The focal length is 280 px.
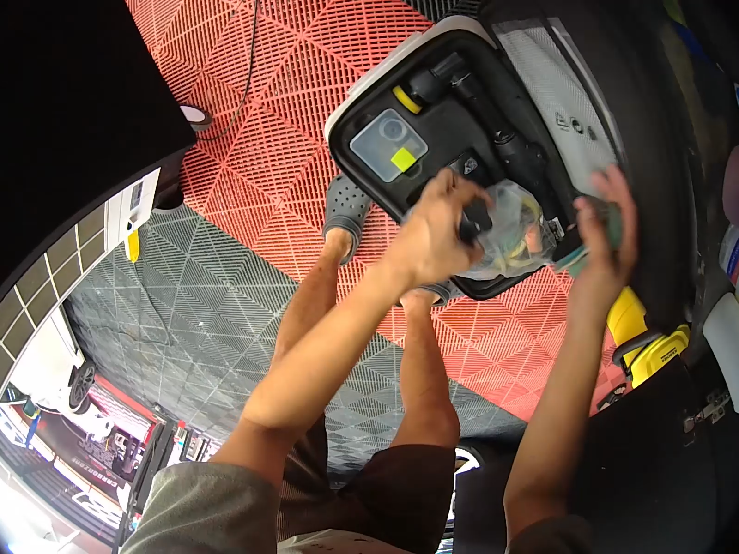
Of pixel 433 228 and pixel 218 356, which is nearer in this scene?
pixel 433 228

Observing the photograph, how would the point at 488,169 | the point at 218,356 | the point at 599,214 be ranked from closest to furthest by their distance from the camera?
the point at 599,214
the point at 488,169
the point at 218,356

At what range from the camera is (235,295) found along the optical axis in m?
0.97

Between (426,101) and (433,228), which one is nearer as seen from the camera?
(433,228)

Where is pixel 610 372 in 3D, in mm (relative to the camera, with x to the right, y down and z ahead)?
(1328, 503, 1062)

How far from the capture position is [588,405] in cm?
20.3

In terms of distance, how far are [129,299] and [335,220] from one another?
136.2cm

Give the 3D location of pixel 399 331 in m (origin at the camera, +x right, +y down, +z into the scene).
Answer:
(0.106, 0.194, 0.991)

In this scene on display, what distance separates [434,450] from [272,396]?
359 mm

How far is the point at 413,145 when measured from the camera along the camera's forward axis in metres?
0.34

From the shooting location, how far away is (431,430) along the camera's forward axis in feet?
1.47

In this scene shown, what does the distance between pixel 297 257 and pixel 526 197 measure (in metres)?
0.67

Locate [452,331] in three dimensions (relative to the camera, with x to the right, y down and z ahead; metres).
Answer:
(0.293, 0.191, 0.962)

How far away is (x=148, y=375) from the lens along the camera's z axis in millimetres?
1949

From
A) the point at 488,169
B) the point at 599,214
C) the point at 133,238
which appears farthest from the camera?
the point at 133,238

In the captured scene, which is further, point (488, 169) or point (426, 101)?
point (488, 169)

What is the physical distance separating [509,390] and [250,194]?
54.04 inches

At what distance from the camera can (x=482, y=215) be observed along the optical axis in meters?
0.27

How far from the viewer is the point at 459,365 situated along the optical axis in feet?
3.52

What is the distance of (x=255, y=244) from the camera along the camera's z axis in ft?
2.69

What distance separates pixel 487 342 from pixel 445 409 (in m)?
0.59

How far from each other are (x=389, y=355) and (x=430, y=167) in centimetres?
86.1

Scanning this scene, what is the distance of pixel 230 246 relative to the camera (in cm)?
83.2
